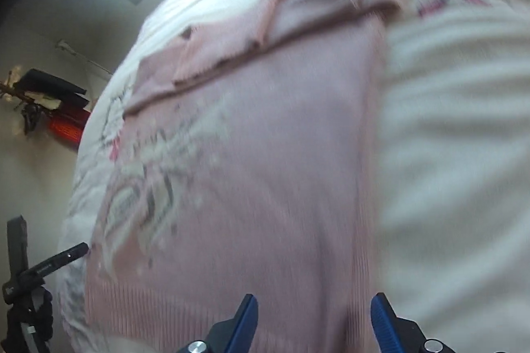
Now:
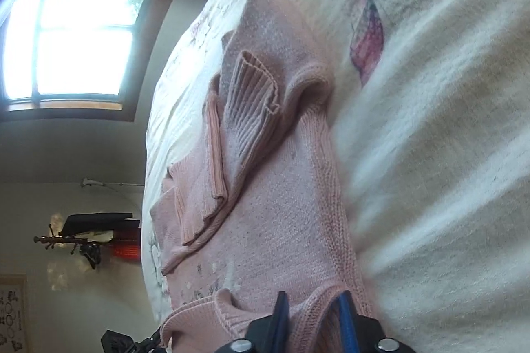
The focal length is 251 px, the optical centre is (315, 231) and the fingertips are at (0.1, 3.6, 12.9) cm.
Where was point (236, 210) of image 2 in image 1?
[262, 59]
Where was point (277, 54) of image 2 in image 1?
out of view
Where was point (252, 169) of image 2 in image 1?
[300, 33]
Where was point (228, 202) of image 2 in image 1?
[258, 49]
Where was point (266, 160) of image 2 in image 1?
[317, 32]
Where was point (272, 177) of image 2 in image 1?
[320, 42]
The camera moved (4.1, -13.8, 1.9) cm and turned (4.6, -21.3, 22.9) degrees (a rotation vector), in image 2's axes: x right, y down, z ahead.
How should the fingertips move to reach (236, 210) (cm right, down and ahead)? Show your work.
In image 1: (262, 59)
Lens distortion: too large to triangulate
Depth ~ 24.2 cm
Right of the camera ~ -7.9 cm
Down from the camera ~ -2.2 cm
Offset = (right, down, depth) - fingertips = (-7.9, -2.2, 24.2) - (0.1, 3.6, 12.9) = (-8.0, -5.8, 11.3) cm
If I closed now, would that point be between the fingertips? no
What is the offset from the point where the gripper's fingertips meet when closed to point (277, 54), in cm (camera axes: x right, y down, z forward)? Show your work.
In image 1: out of view, so can't triangulate
Depth ~ 15.9 cm
Right of the camera ~ -3.0 cm
Down from the camera ~ -13.9 cm
Offset = (right, down, depth) - fingertips = (-3.0, -13.9, 15.9) - (0.1, 3.6, 12.9) = (-3.1, -17.5, 3.0) cm
If I closed now, would that point be between the fingertips? no
